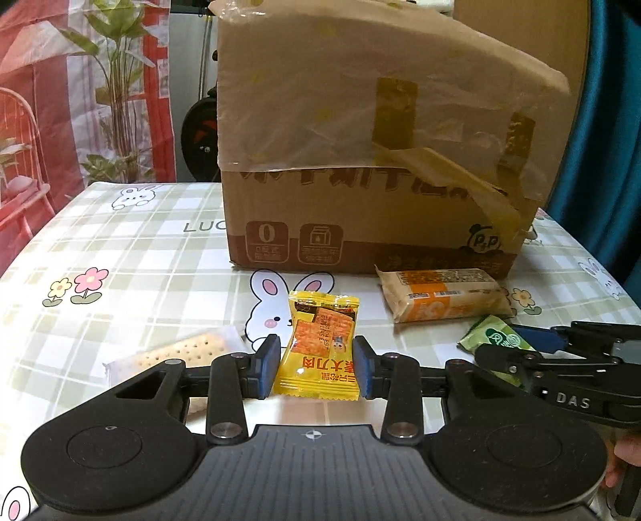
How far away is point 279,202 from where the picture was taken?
0.784 feet

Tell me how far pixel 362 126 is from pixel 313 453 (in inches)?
8.06

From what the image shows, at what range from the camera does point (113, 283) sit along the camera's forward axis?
254 mm

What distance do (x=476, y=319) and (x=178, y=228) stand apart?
342 millimetres

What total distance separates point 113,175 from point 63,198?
0.199m

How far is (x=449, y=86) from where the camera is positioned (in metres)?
0.173

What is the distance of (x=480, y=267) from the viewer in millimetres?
288

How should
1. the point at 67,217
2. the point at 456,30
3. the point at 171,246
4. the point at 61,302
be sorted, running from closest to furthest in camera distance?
the point at 456,30, the point at 61,302, the point at 171,246, the point at 67,217

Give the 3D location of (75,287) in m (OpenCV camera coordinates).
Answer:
(-0.255, 0.016, 0.242)

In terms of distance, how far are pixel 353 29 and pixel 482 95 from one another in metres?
0.108

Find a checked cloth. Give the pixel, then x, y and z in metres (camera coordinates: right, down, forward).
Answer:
[120,257], at (-0.221, -0.017, 0.286)

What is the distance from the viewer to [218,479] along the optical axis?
0.146 feet

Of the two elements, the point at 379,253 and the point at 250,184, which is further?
the point at 379,253

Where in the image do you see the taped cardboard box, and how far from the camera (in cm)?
(373, 168), 22.0 cm

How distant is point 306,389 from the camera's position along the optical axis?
0.458ft

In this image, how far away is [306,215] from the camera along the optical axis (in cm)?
24.7

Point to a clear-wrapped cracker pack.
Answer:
(176,355)

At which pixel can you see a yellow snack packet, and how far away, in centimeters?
(321, 347), 15.8 centimeters

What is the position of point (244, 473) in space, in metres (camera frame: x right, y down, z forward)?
(-0.014, 0.038, 0.047)

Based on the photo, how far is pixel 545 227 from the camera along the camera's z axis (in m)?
0.439

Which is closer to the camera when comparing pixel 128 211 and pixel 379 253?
pixel 379 253
